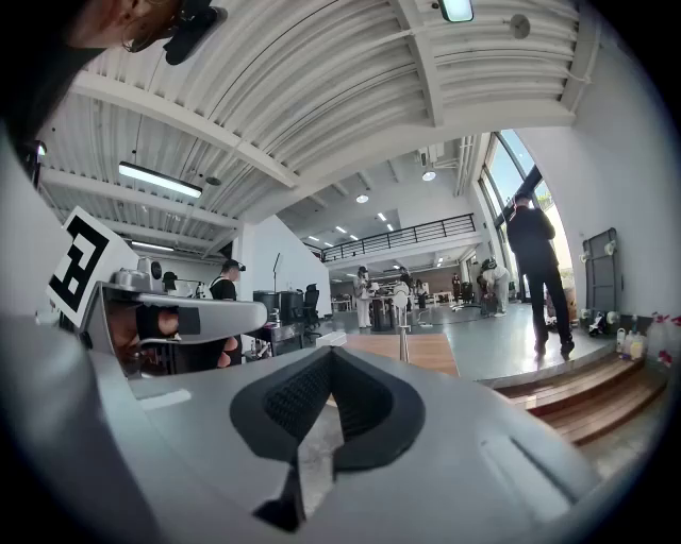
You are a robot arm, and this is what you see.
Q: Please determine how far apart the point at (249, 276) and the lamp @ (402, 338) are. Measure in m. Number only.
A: 3.0
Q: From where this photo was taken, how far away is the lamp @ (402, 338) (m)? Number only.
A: 0.7
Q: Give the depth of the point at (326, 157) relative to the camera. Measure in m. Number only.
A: 1.9
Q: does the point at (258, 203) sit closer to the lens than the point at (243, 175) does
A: no
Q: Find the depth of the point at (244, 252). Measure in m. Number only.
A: 2.8
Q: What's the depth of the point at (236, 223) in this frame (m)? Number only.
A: 3.2
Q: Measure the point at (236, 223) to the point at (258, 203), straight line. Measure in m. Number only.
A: 0.9
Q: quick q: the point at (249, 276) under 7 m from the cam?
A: yes
